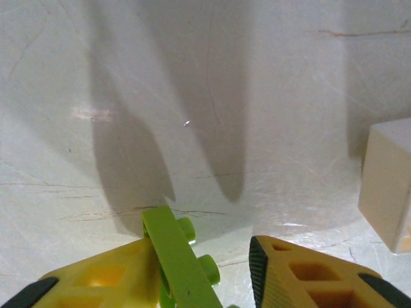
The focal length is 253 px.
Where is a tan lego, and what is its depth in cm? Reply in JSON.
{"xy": [385, 186], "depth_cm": 6.7}
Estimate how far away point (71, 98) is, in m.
0.068
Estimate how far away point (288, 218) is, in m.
0.093
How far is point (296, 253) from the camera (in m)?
0.074
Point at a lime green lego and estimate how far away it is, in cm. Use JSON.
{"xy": [177, 257], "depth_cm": 6.6}
